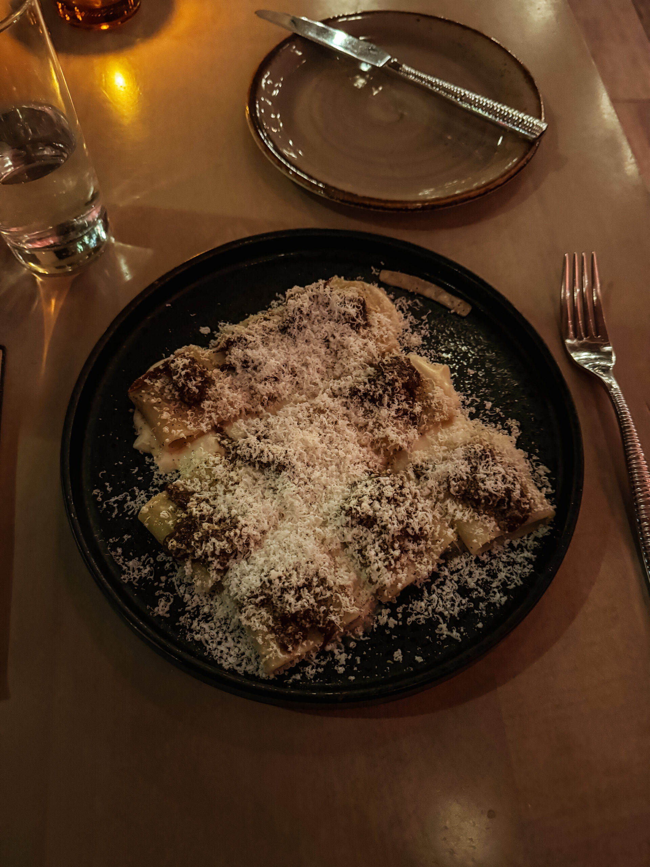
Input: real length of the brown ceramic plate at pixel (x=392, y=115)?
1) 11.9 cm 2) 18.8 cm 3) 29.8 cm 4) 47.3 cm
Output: 2) 18.8 cm
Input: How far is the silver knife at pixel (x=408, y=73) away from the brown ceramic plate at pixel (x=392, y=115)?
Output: 3.0 cm
